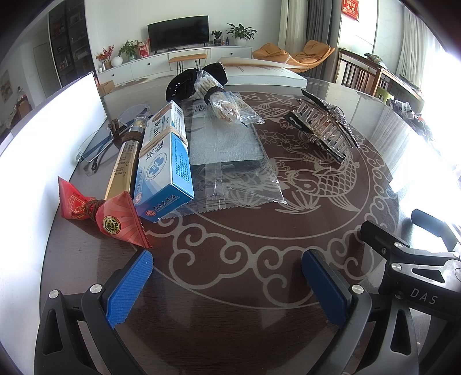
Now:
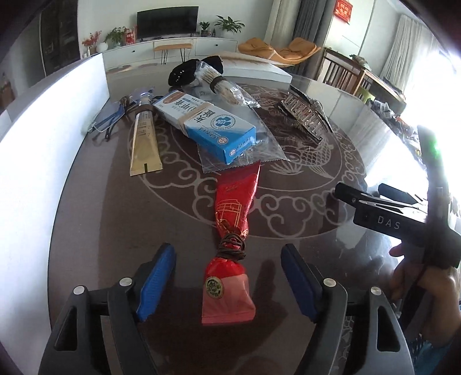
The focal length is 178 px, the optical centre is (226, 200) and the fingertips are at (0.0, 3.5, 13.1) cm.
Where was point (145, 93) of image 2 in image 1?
[139, 114]
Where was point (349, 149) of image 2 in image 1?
[378, 165]
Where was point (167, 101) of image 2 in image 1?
[154, 119]
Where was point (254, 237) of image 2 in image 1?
[245, 308]
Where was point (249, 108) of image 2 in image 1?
[244, 125]
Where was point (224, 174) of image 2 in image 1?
[212, 218]
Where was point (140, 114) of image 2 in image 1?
[125, 144]
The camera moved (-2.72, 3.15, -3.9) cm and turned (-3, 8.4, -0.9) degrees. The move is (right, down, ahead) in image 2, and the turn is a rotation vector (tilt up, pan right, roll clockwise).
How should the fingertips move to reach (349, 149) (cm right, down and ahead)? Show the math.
In image 1: (378, 165)
Lens distortion: too large to triangulate
Depth by eye ~ 24.1 cm
Right of the camera ~ 21.1 cm
Down from the camera ~ -8.7 cm
From the fingertips = (right, down, depth) - fingertips = (21.1, -8.7, 24.1) - (0.0, 3.5, 13.1) = (21.1, -12.2, 11.0) cm
Between the fingers? no
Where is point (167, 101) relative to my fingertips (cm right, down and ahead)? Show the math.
In image 1: (154, 119)
Lens distortion: large, but it mostly cancels out here
Without the rotation = (154, 119) rotated by (3, -8.4, 0.9) degrees = (120, 99)
Disparity in x = 120 - 167 = -47 px
Pixels from centre = 120 - 226 = -106 px
Depth = (focal length * move right - pixels from centre * move ahead) / disparity = (178 * (-2.72) - (-106) * (-3.9)) / (-47) = (-484.16 - 413.4) / (-47) = -897.56 / (-47) = 19.1 cm
Right of the camera ~ -7.4 cm
Down from the camera ~ -12.4 cm
From the fingertips = (right, down, depth) - fingertips = (-7.4, -12.4, 19.1) - (0.0, 3.5, 13.1) = (-7.4, -15.9, 6.0) cm
Between the fingers? no
